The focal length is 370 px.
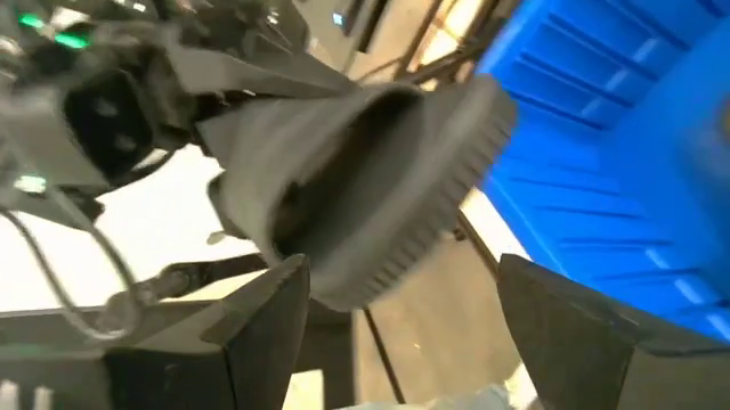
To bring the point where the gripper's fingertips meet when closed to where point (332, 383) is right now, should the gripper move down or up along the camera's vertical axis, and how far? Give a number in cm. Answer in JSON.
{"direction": "down", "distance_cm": 104.7}

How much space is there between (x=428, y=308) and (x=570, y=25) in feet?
5.669

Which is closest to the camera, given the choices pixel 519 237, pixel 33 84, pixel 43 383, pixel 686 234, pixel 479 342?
pixel 43 383

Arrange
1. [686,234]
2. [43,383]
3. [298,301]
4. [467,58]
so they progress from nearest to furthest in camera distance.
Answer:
[43,383], [298,301], [686,234], [467,58]

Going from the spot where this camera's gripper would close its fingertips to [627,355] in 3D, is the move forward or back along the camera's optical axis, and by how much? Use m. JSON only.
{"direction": "back", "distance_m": 0.050}

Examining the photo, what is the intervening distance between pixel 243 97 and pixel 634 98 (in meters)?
0.390

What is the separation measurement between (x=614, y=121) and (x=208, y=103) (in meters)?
0.400

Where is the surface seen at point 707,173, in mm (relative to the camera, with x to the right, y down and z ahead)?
(307, -29, 336)

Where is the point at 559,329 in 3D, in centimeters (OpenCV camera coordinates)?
(3.9, 2.6, 7.6)

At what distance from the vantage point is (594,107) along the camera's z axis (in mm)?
363

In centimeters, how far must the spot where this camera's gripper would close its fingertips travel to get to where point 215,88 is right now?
11.3

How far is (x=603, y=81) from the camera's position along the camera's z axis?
33.8 centimetres

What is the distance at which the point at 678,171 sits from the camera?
1.161ft

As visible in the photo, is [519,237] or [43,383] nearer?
[43,383]

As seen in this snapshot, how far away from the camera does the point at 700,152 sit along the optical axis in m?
0.341

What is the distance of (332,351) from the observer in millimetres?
2272

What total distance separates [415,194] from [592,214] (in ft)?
0.793

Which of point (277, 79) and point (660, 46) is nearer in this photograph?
point (277, 79)

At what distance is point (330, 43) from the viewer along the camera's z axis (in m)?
0.889

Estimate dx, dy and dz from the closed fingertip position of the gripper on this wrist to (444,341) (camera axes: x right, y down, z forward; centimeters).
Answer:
(33.4, 62.9, 165.3)

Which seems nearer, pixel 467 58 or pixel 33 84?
pixel 33 84

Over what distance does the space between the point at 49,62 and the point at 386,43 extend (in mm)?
724

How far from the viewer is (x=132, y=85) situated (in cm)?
15.5

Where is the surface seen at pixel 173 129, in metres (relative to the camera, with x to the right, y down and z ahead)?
(-0.095, -0.036, 0.176)

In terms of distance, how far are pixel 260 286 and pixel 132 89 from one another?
4.95 inches

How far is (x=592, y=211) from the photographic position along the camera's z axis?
0.300 m

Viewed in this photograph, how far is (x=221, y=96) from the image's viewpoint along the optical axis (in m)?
0.163
